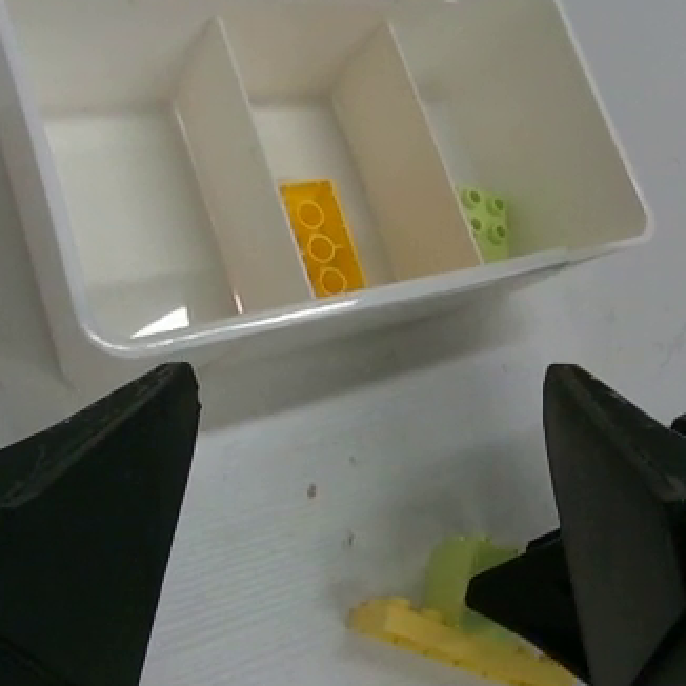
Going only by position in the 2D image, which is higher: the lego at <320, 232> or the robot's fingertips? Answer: the lego at <320, 232>
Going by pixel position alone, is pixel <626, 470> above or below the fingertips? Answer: below
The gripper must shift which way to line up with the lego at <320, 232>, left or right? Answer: left
